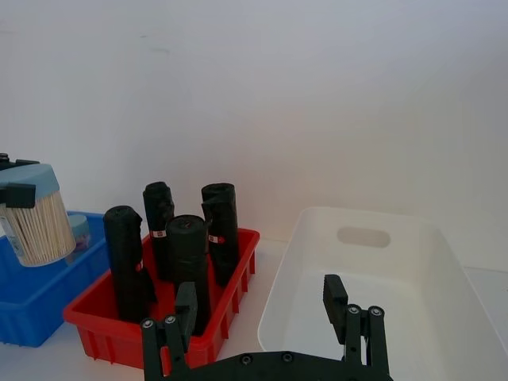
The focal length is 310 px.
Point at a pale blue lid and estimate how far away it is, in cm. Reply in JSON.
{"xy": [40, 175], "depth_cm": 25.9}
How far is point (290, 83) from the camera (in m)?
0.51
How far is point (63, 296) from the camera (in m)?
0.42
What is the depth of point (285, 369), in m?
0.11
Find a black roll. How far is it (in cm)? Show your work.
Pixel: (135, 291)
Endpoints: (110, 267), (142, 262)
Apparent size = √((142 - 110)² + (267 - 262)²) = 32 px
Actual size ≈ 3.8 cm
Depth = focal length × actual size / apparent size = 310 × 3.8 / 32 = 36.8 cm
